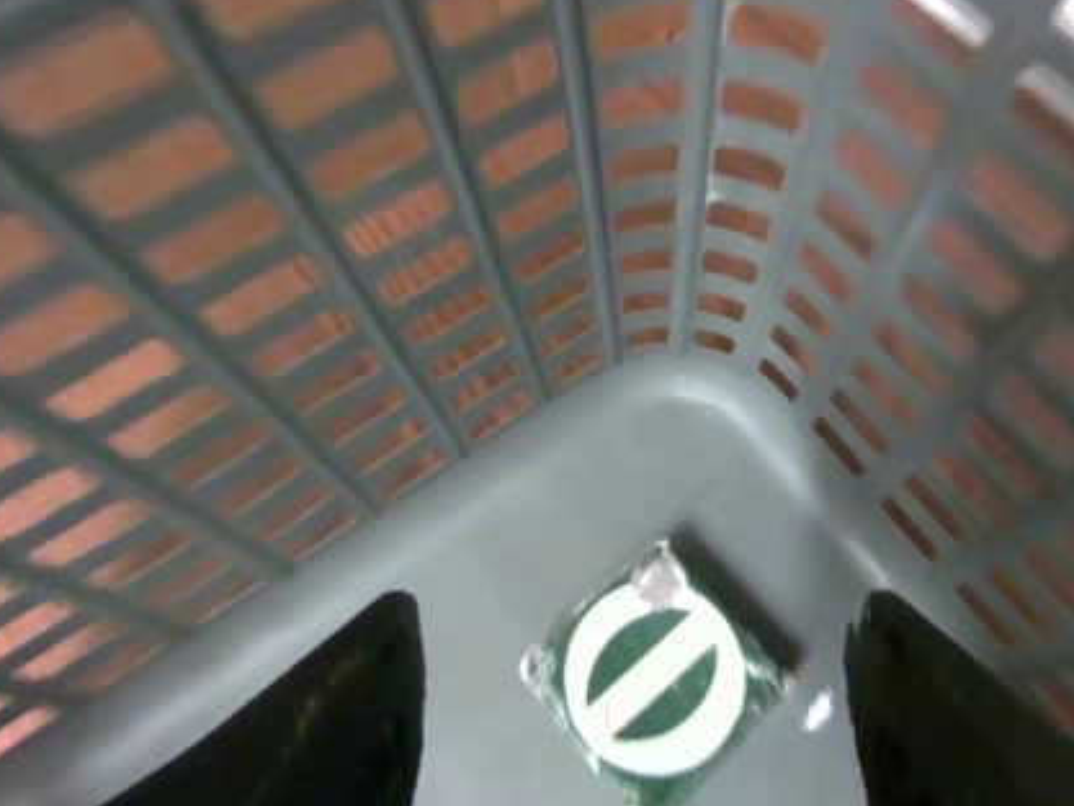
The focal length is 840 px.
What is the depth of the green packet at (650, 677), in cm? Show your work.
True size ≈ 6.7 cm
Endpoints: (580, 605), (727, 756)
Apparent size = √((727 − 580)² + (756 − 605)²) = 211 px
Distance from the camera = focal length × true size / apparent size = 840 × 6.7 / 211 = 26.7 cm
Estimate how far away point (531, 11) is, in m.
0.18
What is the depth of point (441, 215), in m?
0.20
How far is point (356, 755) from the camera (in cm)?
7.6
